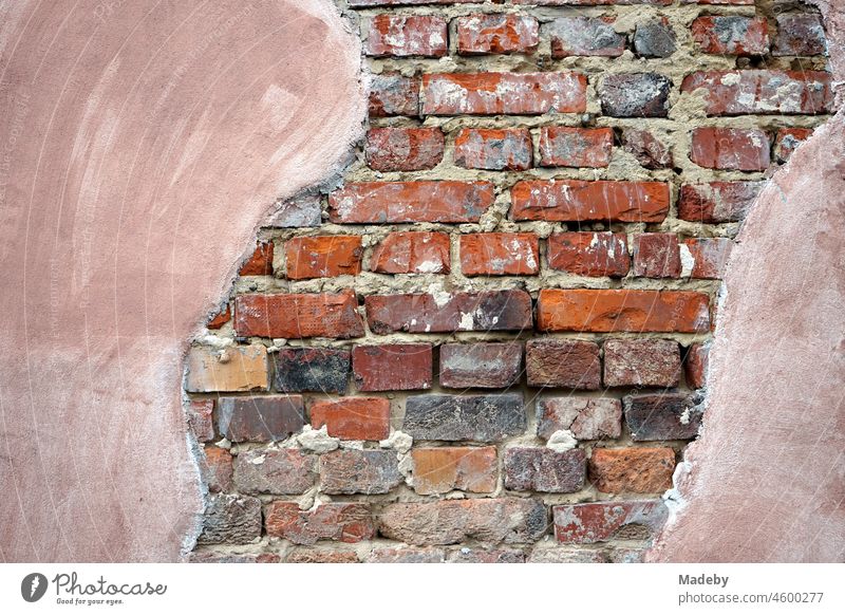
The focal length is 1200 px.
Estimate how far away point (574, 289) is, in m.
1.714
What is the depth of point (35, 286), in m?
1.704
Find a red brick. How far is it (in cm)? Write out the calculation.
Location: (623, 310)
Edges: (537, 310), (708, 312)
Apparent size = √((708 - 537)² + (312 - 310)²) = 171 px
Actual size ≈ 24.5 cm
Distance from the camera = focal length × actual size / apparent size = 1200 × 24.5 / 171 = 171.9 cm
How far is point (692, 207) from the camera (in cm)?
171.9
